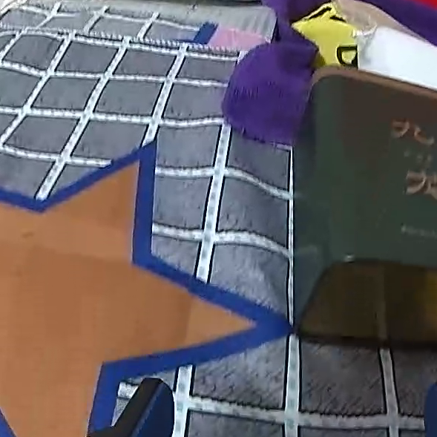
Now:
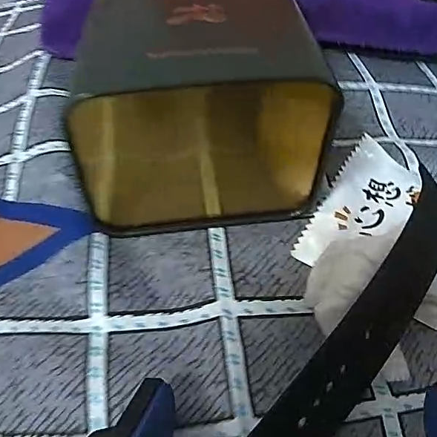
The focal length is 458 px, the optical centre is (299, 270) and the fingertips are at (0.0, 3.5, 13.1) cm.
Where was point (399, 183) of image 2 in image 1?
out of view
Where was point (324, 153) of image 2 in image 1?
out of view
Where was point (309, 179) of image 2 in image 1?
out of view
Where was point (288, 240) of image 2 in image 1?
[436, 370]
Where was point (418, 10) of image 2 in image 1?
out of view
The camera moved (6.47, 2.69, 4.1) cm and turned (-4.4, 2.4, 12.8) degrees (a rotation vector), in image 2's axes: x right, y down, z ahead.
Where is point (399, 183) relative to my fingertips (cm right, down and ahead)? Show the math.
Match in image 1: out of view, so can't triangulate
Depth by eye ≈ 18.2 cm
Right of the camera = (x - centre x) × depth / focal length = (399 - 299) × 18.2 / 458 = 4.0 cm
Down from the camera = (y - centre y) × depth / focal length = (183 - 270) × 18.2 / 458 = -3.5 cm
From the fingertips = (right, down, depth) - fingertips = (4.0, -3.5, 18.2) - (0.0, 3.5, 13.1) = (4.0, -7.0, 5.1) cm
If I closed now, would that point be between the fingertips? no
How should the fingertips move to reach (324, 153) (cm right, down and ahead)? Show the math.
Match in image 1: out of view, so can't triangulate
Depth by eye ≈ 14.5 cm
Right of the camera = (x - centre x) × depth / focal length = (324 - 299) × 14.5 / 458 = 0.8 cm
Down from the camera = (y - centre y) × depth / focal length = (153 - 270) × 14.5 / 458 = -3.7 cm
From the fingertips = (right, down, depth) - fingertips = (0.8, -3.7, 14.5) - (0.0, 3.5, 13.1) = (0.8, -7.2, 1.4) cm
If I closed now, would that point be between the fingertips? no
